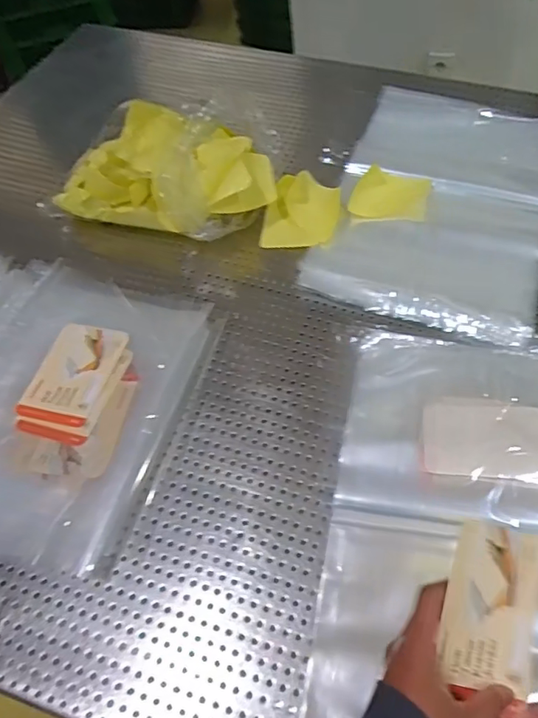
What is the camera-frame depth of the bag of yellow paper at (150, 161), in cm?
77.3
